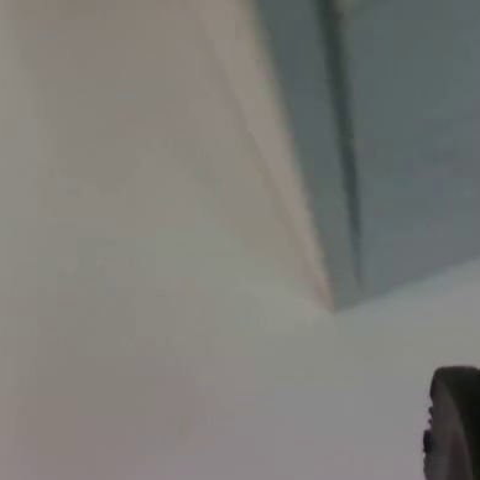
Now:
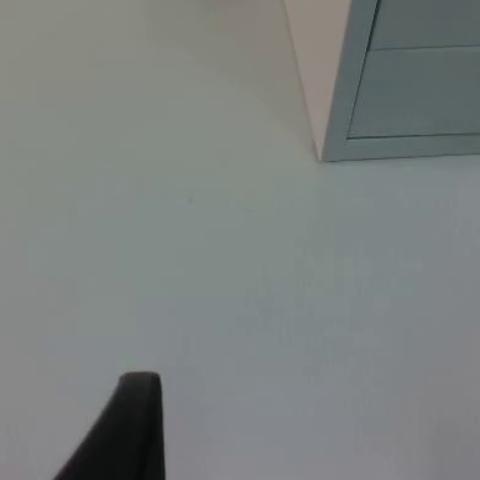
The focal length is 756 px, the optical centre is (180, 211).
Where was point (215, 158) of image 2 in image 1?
[197, 348]
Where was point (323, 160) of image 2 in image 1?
[337, 309]
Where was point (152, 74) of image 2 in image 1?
[83, 225]
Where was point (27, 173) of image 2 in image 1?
out of view
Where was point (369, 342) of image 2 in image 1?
out of view
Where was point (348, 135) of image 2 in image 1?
[361, 287]
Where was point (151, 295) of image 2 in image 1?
out of view
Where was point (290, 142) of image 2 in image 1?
[285, 290]
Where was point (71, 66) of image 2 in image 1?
out of view
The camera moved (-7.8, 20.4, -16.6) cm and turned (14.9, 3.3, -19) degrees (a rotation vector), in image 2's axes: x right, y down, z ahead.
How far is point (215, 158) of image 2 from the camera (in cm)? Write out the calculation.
In image 1: (197, 348)
Lens distortion: small
Corrected for the turn = (197, 348) rotated by (-14.9, -3.3, 19) degrees = (70, 553)
Disparity in y = 553 - 158 = 395 px
Pixels from centre = 553 - 211 = 342 px
Depth = (focal length * move down - pixels from centre * move ahead) / disparity = (756 * 20.4 - 342 * (-16.6)) / 395 = (15422.4 - (-5677.2)) / 395 = 21099.6 / 395 = 53.4 cm
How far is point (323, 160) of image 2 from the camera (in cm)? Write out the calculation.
In image 1: (337, 309)
Lens distortion: small
Corrected for the turn = (337, 309) rotated by (-14.9, -3.3, 19) degrees = (226, 559)
Disparity in y = 559 - 160 = 399 px
Pixels from centre = 559 - 211 = 348 px
Depth = (focal length * move down - pixels from centre * move ahead) / disparity = (756 * 20.4 - 348 * (-16.6)) / 399 = (15422.4 - (-5776.8)) / 399 = 21199.2 / 399 = 53.1 cm
